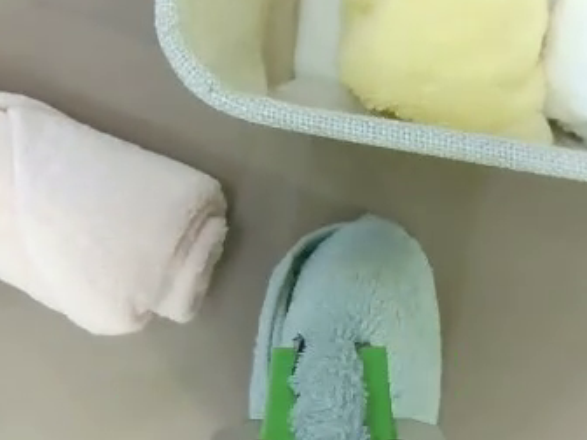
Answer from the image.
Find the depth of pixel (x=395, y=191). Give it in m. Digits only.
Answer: 0.300
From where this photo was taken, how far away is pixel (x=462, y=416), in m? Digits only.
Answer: 0.319
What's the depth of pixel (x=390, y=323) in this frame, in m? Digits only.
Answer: 0.160
